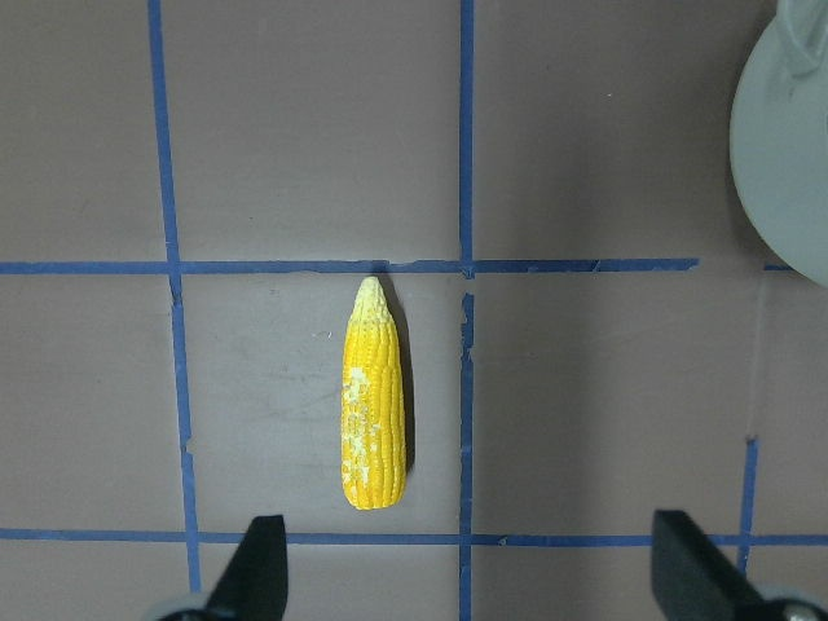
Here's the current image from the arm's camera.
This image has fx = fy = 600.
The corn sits 0.30 m from the gripper's fingertips.
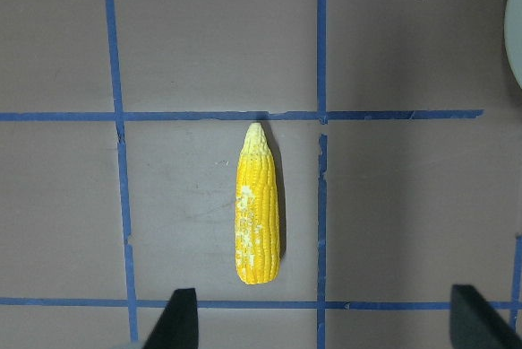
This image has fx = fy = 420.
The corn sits 0.30 m from the gripper's fingertips.
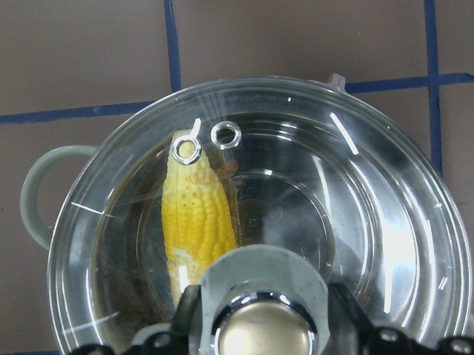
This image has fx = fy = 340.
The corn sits 0.07 m from the gripper's fingertips.
